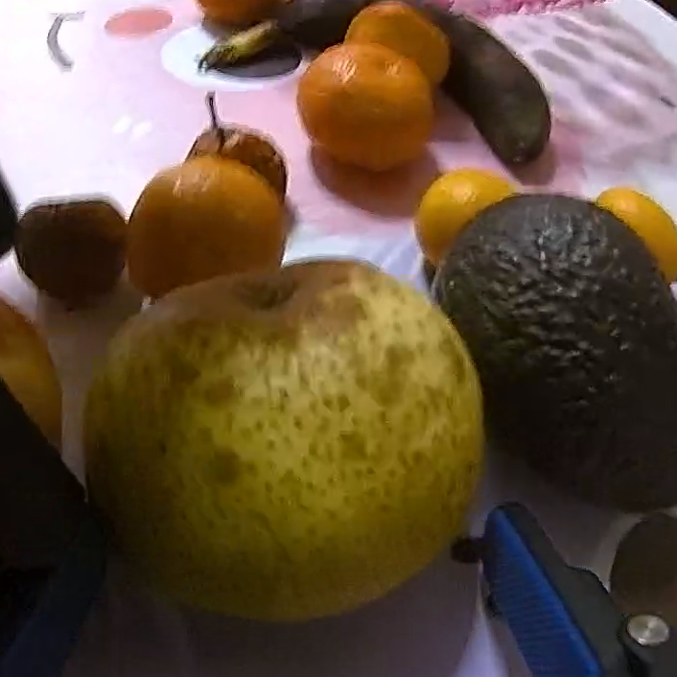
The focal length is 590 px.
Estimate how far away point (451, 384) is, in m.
0.090
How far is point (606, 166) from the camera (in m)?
0.211
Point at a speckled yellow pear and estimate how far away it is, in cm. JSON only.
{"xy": [285, 433], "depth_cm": 8.1}
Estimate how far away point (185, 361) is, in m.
0.088
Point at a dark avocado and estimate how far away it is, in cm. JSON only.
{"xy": [562, 308], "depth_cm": 10.5}
